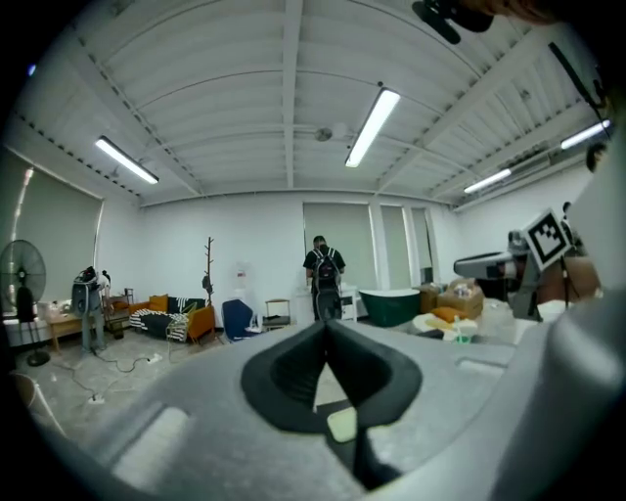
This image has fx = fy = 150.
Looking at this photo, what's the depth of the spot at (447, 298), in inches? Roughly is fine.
79
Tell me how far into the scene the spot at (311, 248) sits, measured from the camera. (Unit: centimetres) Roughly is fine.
289
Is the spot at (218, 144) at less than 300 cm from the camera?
yes
